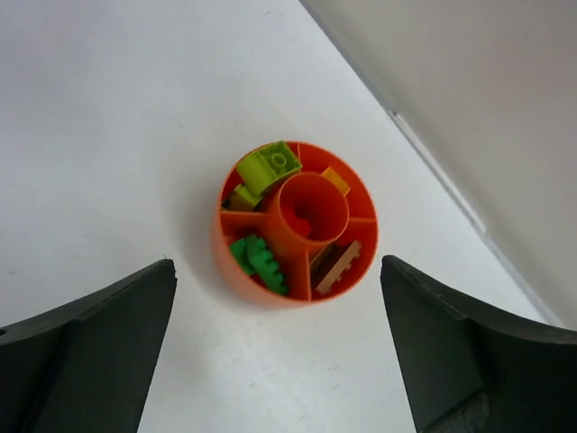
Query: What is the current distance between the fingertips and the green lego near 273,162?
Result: 16.8 cm from the fingertips.
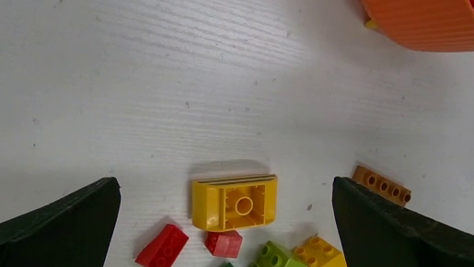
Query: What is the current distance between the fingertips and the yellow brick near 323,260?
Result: 16.0 cm from the fingertips.
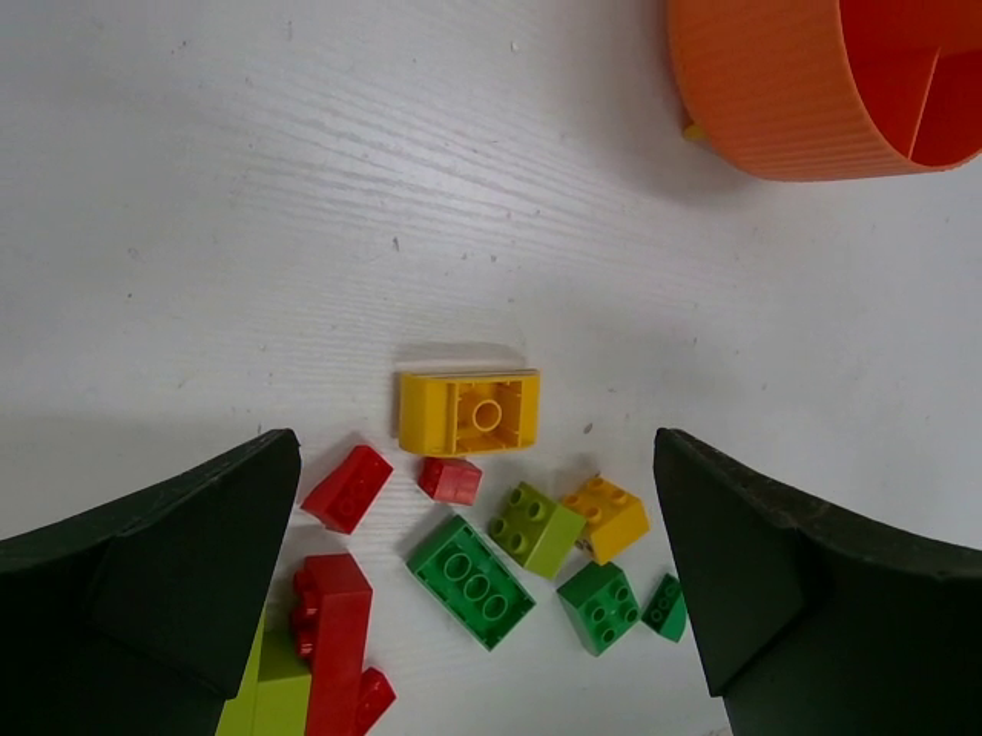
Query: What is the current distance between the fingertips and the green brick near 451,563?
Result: 13.6 cm from the fingertips.
